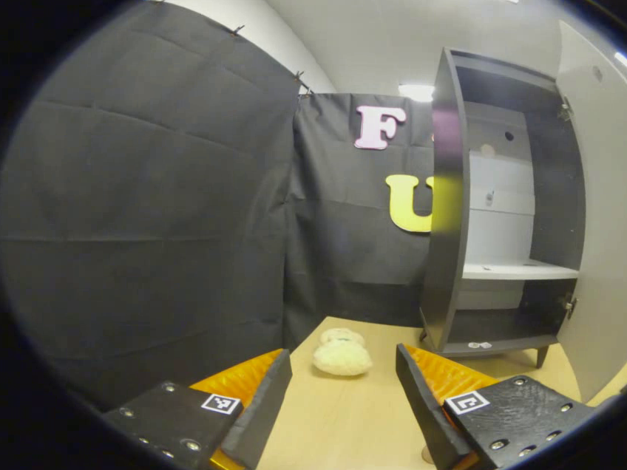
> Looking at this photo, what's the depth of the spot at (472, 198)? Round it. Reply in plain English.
The spot at (472, 198) appears at a camera distance of 66 centimeters.
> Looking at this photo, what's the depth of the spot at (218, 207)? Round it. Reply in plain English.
The spot at (218, 207) appears at a camera distance of 91 centimeters.
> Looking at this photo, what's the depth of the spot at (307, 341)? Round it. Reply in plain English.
The spot at (307, 341) appears at a camera distance of 77 centimeters.
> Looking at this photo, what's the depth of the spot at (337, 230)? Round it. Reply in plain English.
The spot at (337, 230) appears at a camera distance of 123 centimeters.
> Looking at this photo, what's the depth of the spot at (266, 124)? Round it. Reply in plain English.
The spot at (266, 124) appears at a camera distance of 120 centimeters.
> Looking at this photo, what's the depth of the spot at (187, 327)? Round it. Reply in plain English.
The spot at (187, 327) appears at a camera distance of 73 centimeters.
